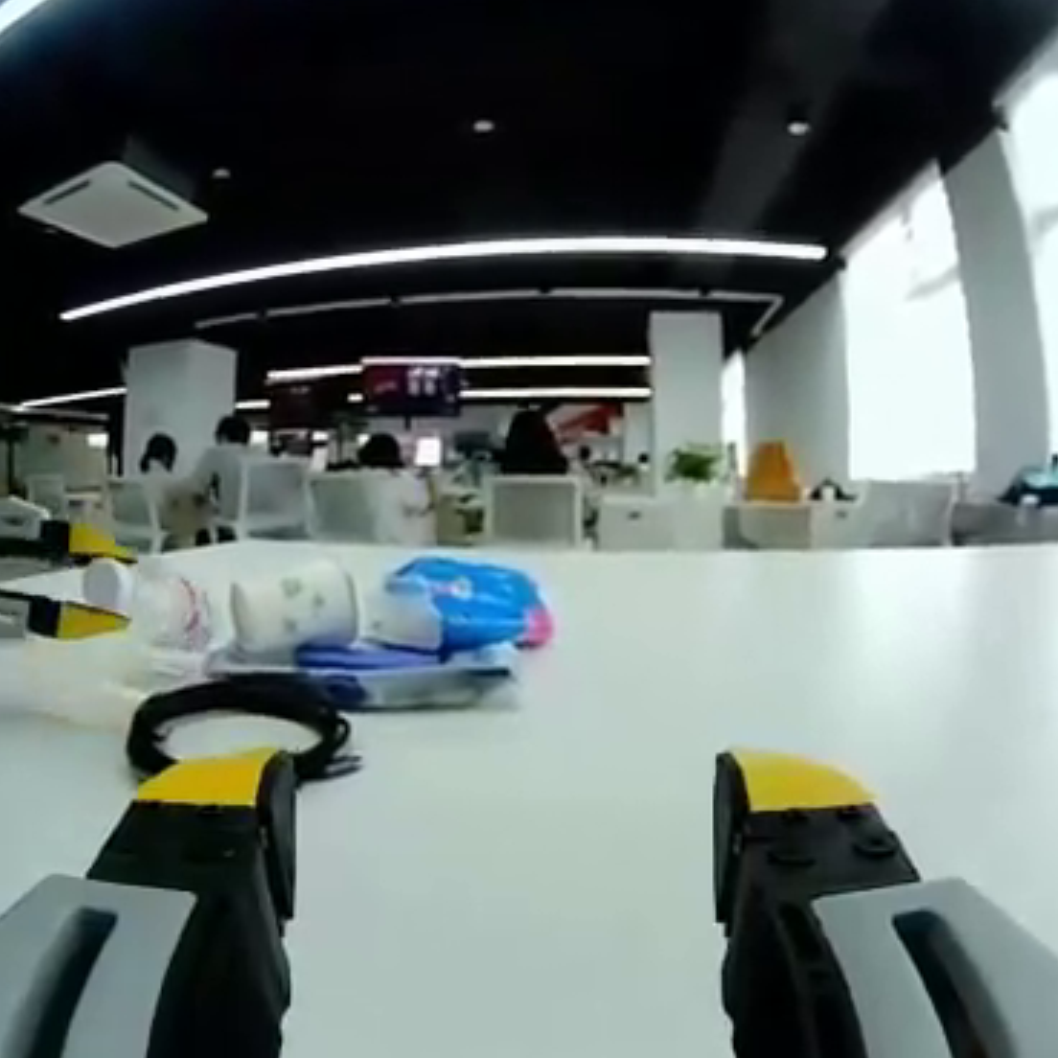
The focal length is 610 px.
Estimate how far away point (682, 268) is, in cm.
524.4
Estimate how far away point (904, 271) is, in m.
3.638
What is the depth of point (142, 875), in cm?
6.3
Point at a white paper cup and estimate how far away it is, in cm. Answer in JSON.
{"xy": [311, 605], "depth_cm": 44.0}
